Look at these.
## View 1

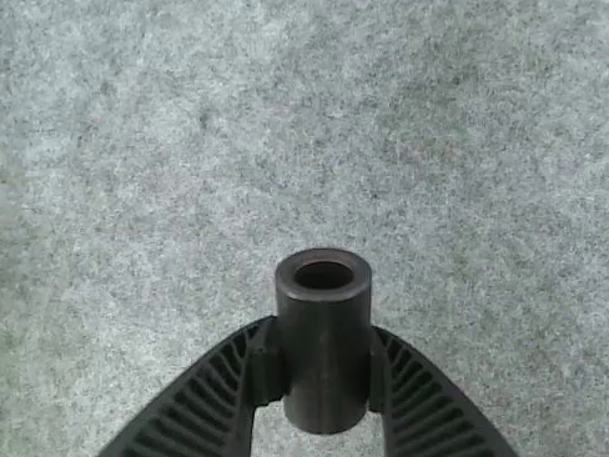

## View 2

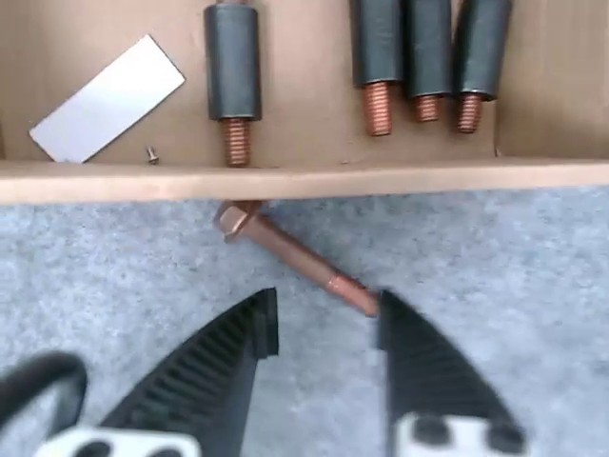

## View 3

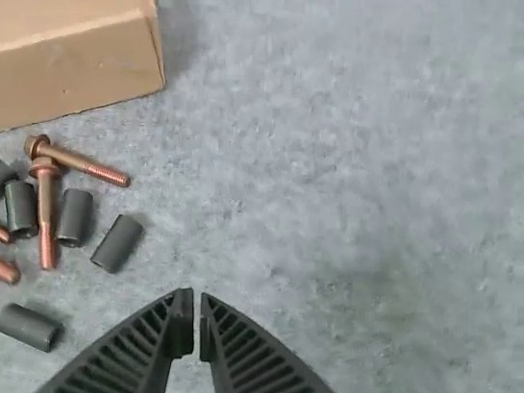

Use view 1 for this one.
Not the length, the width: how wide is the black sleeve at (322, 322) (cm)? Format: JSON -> {"answer_cm": 1.9}
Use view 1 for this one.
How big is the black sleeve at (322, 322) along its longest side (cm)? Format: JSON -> {"answer_cm": 4.3}
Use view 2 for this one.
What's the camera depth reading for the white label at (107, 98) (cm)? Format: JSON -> {"answer_cm": 14.2}
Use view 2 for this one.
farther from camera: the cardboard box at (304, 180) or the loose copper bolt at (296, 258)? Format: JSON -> {"answer": "loose copper bolt"}
